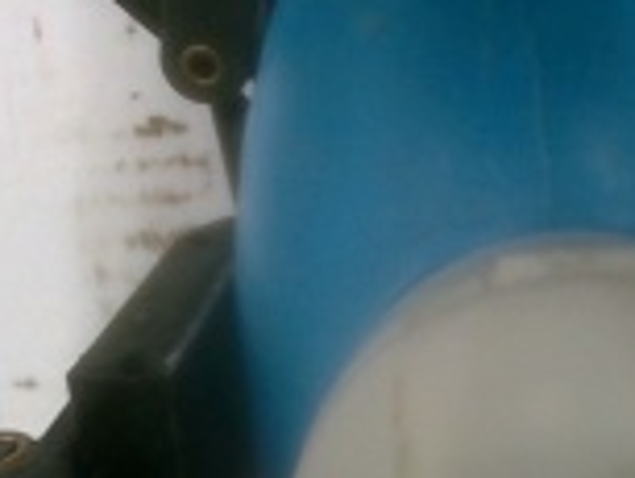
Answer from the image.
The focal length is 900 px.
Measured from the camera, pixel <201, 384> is 79 mm away.
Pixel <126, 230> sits 292 mm from the camera.
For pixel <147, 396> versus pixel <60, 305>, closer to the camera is pixel <147, 396>.
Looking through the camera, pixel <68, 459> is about 74 mm away.
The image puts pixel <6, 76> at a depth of 292 mm.
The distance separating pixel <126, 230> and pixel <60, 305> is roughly 33 mm.
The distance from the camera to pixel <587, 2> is 57 mm.
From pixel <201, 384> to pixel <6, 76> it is 237 mm.
